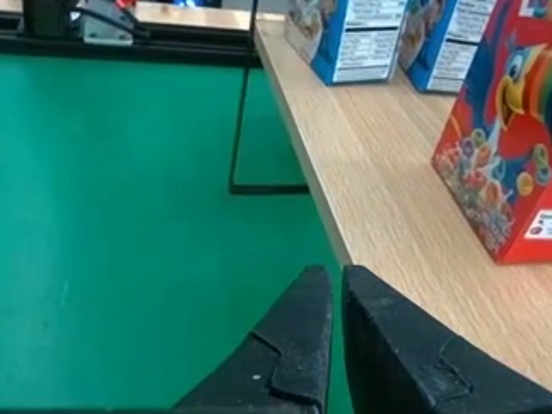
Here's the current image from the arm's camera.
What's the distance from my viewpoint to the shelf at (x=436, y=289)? 8.0 inches
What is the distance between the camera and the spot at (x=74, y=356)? 12.7 inches
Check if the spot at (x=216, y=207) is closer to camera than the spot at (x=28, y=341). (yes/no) No
